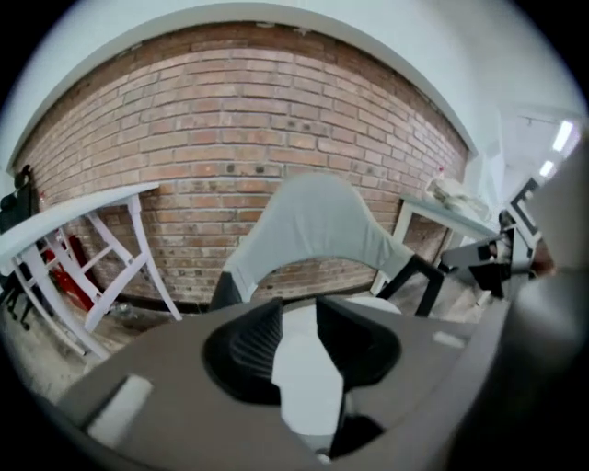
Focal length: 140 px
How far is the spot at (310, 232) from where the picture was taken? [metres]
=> Roughly 0.422 m.
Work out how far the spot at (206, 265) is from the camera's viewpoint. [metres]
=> Close to 0.580 m.
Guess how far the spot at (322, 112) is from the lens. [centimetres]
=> The camera is 44.2 cm from the spot at (322, 112).
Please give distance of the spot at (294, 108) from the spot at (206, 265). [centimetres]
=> 76.9 cm
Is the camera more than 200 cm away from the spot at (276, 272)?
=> No
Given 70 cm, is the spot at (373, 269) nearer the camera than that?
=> No
